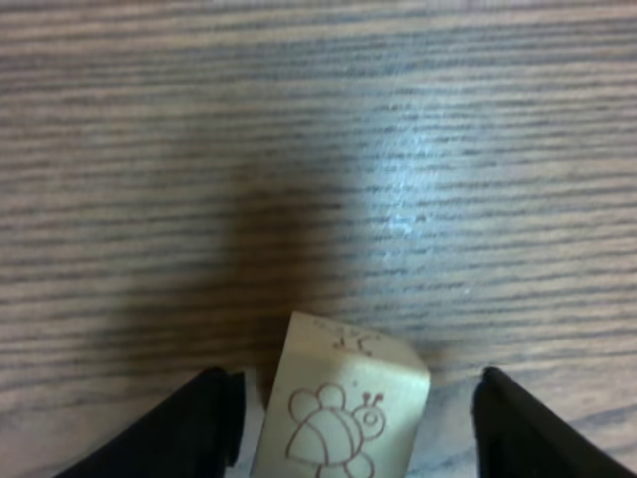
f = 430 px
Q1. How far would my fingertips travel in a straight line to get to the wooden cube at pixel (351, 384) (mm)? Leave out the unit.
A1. 13

